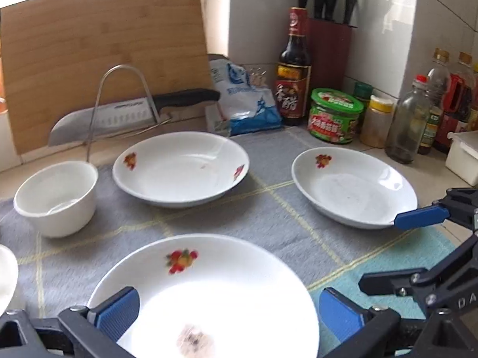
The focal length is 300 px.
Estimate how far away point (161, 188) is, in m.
0.38
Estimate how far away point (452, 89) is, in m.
0.47
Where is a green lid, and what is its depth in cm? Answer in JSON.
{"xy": [330, 98], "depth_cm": 49.8}
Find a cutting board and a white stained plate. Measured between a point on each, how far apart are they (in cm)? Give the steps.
Cutting board: at (59, 41), depth ~ 33.0 cm
White stained plate: at (178, 169), depth ~ 41.5 cm
Difference across the image ~ 27.0 cm
Depth difference = 41.5 - 33.0 = 8.5 cm
Straight-line distance = sqrt(difference across the image**2 + depth difference**2) = sqrt(27.0**2 + 8.5**2) = 28.3 cm
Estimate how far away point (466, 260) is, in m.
0.15
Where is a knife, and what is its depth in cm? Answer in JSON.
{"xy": [132, 114], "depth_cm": 42.7}
